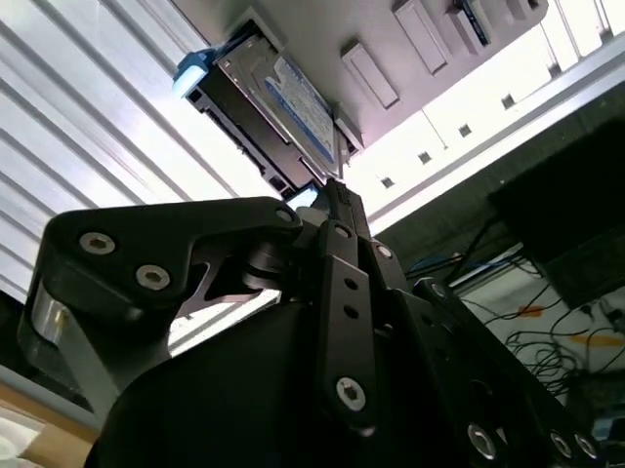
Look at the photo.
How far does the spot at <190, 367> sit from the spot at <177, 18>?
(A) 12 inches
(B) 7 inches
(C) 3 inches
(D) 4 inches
(A)
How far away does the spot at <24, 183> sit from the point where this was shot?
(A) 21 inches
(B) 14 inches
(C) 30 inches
(B)
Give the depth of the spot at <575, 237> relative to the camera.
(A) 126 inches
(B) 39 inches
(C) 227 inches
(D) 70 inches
(B)
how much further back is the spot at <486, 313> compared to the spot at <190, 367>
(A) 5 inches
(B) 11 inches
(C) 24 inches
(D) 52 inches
(D)
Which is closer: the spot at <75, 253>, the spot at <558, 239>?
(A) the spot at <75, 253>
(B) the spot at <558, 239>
(A)
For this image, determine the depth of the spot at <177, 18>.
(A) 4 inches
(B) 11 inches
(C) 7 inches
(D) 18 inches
(B)
